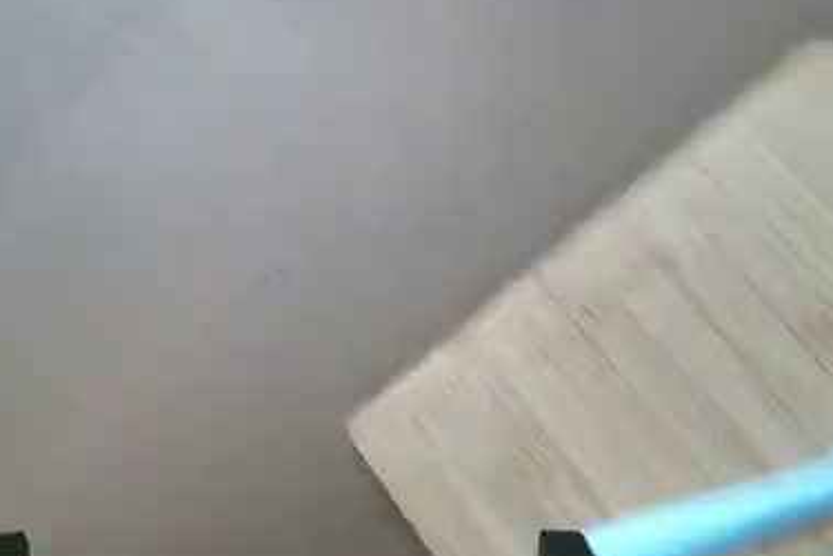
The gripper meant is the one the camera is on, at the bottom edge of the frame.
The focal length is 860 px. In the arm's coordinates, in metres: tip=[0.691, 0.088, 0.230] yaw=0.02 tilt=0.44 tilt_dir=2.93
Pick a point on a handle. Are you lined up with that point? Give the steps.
Handle: pixel (643, 545)
Where the gripper would land: (536, 361)
Error right in the picture ≈ 0.042 m
Error up in the picture ≈ -0.068 m
Picture right, in the arm's axes = (cos(yaw), sin(yaw)) = (cos(0.02), sin(0.02)) = (1.000, 0.020)
Picture up, in the arm's axes = (-sin(yaw), cos(yaw)) = (-0.020, 1.000)
Move = error right · picture right + error up · picture up = 0.042 · (1.000, 0.020) + (-0.068) · (-0.020, 1.000) = (0.043, -0.067) m
New position = tip + move = (0.691, 0.088) + (0.043, -0.067) = (0.734, 0.021) m
Length of the move = √(0.043² + (-0.067)²) = 0.080 m
Lined up (within 0.02 m)? 0.080 ≥ 0.02, so no
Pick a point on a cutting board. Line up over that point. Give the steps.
Cutting board: pixel (807, 267)
Where the gripper would land: (536, 361)
Error right in the picture ≈ 0.098 m
Error up in the picture ≈ 0.040 m
Picture right, in the arm's axes = (cos(yaw), sin(yaw)) = (cos(0.02), sin(0.02)) = (1.000, 0.020)
Picture up, in the arm's axes = (-sin(yaw), cos(yaw)) = (-0.020, 1.000)
Move = error right · picture right + error up · picture up = 0.098 · (1.000, 0.020) + 0.040 · (-0.020, 1.000) = (0.097, 0.042) m
New position = tip + move = (0.691, 0.088) + (0.097, 0.042) = (0.788, 0.130) m
Length of the move = √(0.097² + 0.042²) = 0.106 m
Lined up already (within 0.02 m)? 0.106 ≥ 0.02, so no
